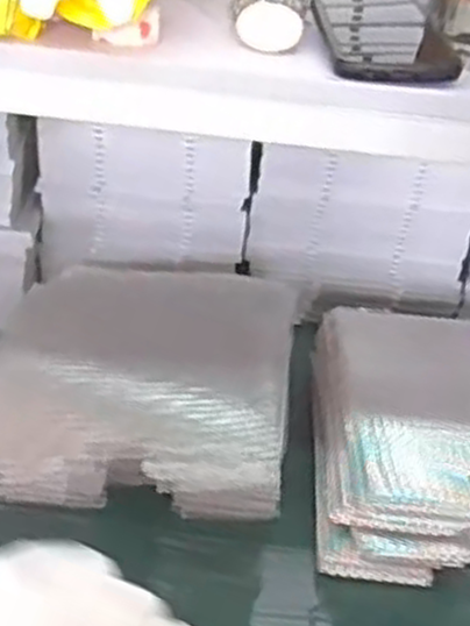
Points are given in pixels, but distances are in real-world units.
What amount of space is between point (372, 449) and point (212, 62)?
0.402 m

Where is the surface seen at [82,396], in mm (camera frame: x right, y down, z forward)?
(-139, 76, 801)

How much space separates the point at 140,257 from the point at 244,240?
0.136 meters

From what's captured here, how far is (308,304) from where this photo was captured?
1.199m

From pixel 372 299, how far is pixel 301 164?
21.0 cm

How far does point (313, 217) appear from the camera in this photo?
1.151 metres

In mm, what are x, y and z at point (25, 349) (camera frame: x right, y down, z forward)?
(-200, 35, 839)

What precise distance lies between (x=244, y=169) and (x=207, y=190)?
54mm

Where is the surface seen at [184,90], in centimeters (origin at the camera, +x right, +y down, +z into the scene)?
(-3.3, -14.5, 59.0)

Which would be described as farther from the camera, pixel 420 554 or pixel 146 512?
pixel 146 512

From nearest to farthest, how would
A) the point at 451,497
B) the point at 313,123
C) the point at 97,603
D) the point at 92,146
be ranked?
the point at 97,603, the point at 313,123, the point at 451,497, the point at 92,146

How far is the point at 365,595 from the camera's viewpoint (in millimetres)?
847

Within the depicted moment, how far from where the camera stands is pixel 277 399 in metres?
0.807

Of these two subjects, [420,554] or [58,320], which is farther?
[58,320]

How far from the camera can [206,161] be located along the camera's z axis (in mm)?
1082

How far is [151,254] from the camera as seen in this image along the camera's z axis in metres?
1.142

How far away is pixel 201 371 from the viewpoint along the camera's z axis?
2.723 ft

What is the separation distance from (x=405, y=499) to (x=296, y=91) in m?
0.384

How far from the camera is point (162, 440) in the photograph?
76.6cm

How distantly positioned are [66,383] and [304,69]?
366mm

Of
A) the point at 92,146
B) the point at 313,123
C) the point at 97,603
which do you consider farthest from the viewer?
the point at 92,146

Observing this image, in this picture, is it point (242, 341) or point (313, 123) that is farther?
point (242, 341)

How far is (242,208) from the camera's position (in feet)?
3.690
